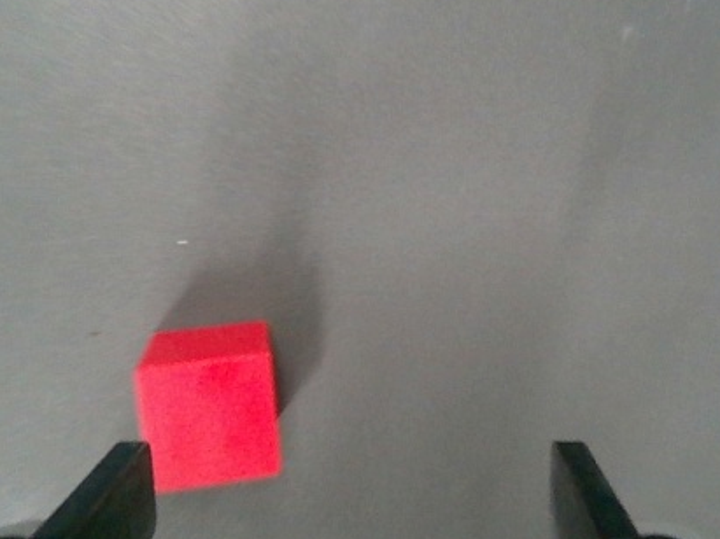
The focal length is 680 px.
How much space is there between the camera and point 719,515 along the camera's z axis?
10.05 inches

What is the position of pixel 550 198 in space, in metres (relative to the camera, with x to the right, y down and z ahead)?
(0.064, -0.024, 0.224)

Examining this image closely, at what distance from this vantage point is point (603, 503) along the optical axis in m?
0.122

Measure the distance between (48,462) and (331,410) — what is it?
0.088 m

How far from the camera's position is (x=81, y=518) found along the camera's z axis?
0.124 meters

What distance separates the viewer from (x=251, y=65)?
0.201 m

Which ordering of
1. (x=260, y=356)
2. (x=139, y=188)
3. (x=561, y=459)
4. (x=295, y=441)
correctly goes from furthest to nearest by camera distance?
(x=295, y=441), (x=139, y=188), (x=260, y=356), (x=561, y=459)

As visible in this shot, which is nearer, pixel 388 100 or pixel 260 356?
pixel 260 356

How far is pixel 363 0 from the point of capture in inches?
8.00

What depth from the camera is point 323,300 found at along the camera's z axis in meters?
0.217

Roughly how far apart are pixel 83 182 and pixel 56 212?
0.012 meters

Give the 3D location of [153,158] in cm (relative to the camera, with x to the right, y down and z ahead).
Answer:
(-6.1, -3.3, 20.2)

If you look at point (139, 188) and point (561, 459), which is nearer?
point (561, 459)

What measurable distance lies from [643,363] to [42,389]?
0.199m

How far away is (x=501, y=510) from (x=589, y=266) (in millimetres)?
90

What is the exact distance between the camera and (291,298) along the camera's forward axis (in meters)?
0.216

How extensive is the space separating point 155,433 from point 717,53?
8.50 inches

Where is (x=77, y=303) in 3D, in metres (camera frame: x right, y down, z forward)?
(-0.084, 0.010, 0.206)

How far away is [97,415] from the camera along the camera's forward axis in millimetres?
212

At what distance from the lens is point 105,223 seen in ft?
0.666

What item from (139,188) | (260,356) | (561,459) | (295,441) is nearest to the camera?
(561,459)

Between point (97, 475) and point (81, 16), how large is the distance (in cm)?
12.8
